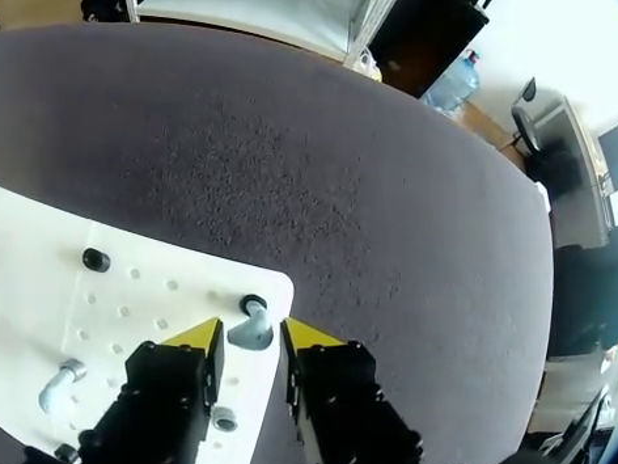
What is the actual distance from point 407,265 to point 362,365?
0.355 feet

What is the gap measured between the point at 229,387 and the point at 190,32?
0.846 feet

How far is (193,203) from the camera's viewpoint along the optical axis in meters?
0.140

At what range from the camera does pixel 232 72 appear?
17.1 centimetres

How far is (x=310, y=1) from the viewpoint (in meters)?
1.162

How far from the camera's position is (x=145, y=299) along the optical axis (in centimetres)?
11.5

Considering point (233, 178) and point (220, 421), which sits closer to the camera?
point (220, 421)

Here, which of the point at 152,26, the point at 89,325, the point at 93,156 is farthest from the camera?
the point at 152,26

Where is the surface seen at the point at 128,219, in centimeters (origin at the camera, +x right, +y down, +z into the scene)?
(-9.6, -0.6, 12.6)

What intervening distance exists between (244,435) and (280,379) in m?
0.038

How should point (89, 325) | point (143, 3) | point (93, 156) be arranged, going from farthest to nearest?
point (143, 3) > point (93, 156) > point (89, 325)

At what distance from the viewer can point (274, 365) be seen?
0.129 metres

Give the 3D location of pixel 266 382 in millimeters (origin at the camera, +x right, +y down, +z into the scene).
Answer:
(-19, 77, 126)

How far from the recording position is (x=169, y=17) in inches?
35.78

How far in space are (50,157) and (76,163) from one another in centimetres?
2.4

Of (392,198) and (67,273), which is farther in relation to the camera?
(392,198)

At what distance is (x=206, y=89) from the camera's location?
0.161 meters

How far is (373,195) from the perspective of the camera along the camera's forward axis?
180 mm

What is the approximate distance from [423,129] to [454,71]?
1.318 m

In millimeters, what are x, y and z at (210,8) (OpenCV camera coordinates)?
(-416, -1070, 938)

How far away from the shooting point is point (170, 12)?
87.8 cm

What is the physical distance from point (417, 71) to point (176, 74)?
1.416 meters
